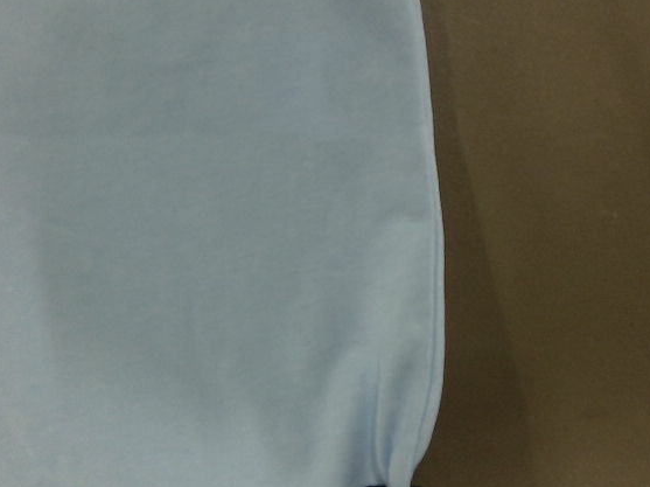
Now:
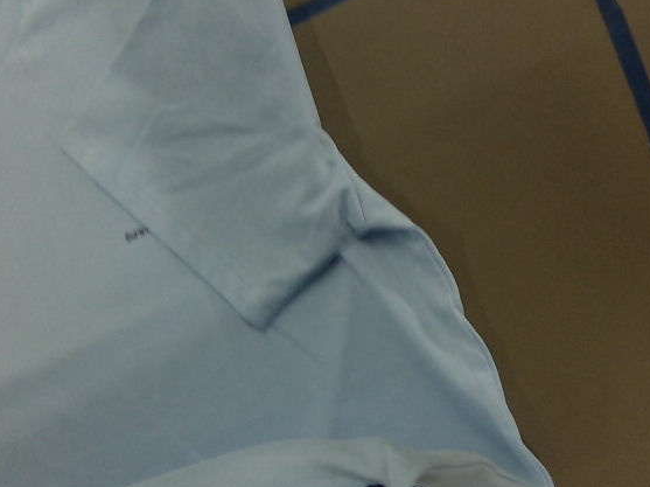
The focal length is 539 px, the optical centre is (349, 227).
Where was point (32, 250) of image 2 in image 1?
out of view
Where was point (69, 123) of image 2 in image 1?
out of view
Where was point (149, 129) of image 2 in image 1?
out of view
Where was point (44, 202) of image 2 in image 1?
out of view
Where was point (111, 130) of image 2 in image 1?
out of view
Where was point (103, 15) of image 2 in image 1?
out of view
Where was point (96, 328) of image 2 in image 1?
out of view
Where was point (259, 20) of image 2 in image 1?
out of view
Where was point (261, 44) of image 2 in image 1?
out of view
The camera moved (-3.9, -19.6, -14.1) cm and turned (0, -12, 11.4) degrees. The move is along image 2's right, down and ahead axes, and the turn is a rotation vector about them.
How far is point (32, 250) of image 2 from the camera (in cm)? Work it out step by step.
Match in image 1: out of view, so can't triangulate
Depth by eye ≈ 35.5 cm
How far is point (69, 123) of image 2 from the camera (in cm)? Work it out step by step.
Match in image 1: out of view, so can't triangulate
Depth by eye ≈ 34.4 cm
